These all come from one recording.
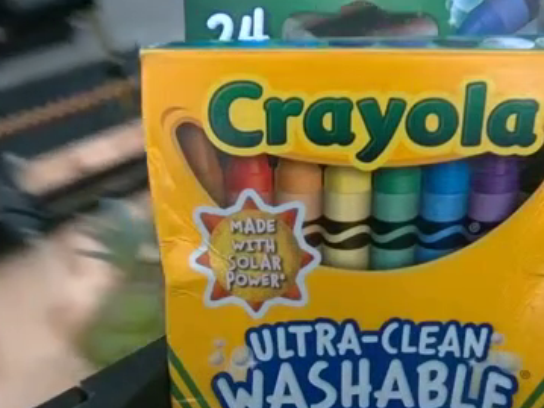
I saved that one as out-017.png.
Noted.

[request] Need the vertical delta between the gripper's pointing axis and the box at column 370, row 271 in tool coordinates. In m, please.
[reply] Up: 0.028m.
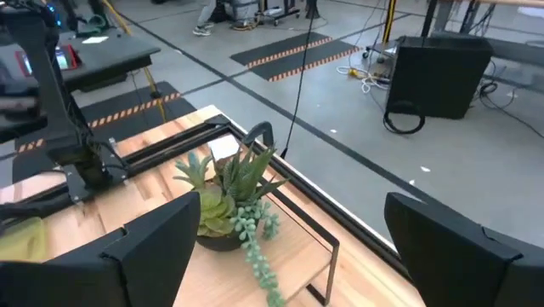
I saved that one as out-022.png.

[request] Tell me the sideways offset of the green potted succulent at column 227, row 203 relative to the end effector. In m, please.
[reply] Left: 0.060m.
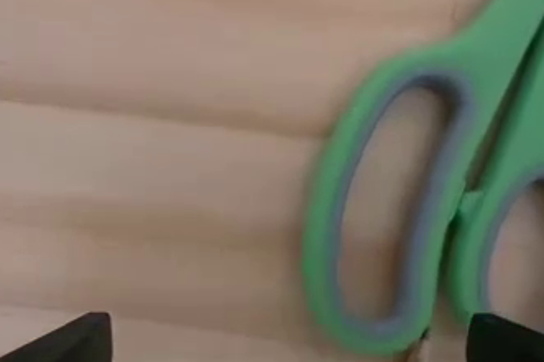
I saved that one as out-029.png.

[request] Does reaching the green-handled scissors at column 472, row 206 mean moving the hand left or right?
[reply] Right.
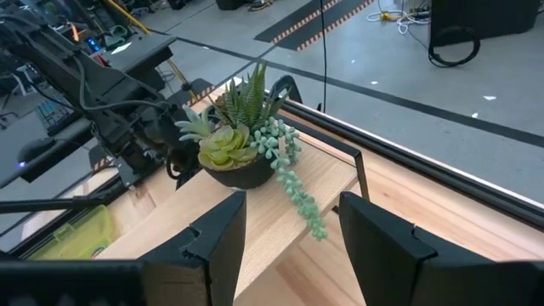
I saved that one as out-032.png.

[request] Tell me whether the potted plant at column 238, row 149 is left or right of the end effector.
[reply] Left.
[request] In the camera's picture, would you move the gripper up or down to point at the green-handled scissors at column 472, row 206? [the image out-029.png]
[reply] Up.
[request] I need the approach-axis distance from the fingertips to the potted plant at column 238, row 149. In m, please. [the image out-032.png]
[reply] Around 0.205m.
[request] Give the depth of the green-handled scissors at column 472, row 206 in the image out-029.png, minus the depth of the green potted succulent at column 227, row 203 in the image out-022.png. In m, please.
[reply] -0.202m.
